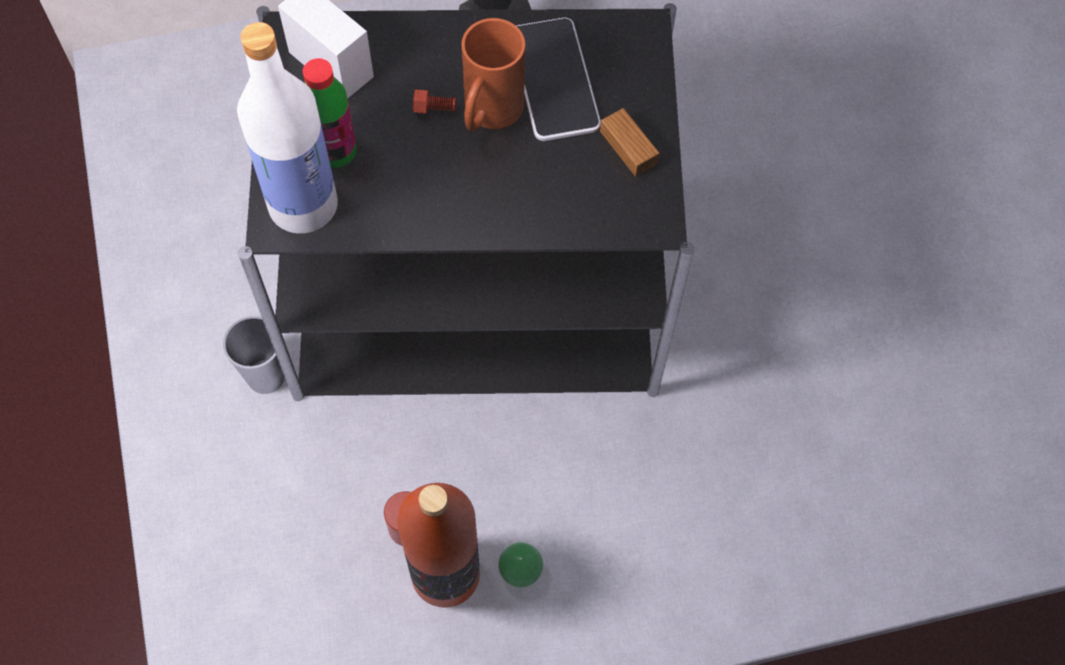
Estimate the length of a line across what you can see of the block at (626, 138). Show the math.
True size ≈ 7.5 cm
Edges: (609, 116), (649, 167)
Size in the image = √((649 − 609)² + (167 − 116)²) = 65 px
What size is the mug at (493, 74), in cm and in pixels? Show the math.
True size ≈ 12.3 cm
Edges: (493, 18), (493, 128)
Size in the image = 128 − 18 = 110 px
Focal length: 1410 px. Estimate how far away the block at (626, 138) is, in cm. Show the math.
Depth = focal length × true size / size in the image = 1410 × 7.5 / 65 = 162.7 cm
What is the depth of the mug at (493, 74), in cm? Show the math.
Depth = focal length × true size / size in the image = 1410 × 12.3 / 110 = 157.7 cm
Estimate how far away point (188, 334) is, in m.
1.924
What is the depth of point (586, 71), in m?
1.605
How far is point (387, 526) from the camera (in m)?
1.770
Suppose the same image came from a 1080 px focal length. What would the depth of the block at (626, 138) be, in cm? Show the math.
Depth = focal length × true size / size in the image = 1080 × 7.5 / 65 = 124.6 cm
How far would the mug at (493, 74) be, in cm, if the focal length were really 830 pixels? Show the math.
Depth = focal length × true size / size in the image = 830 × 12.3 / 110 = 92.8 cm
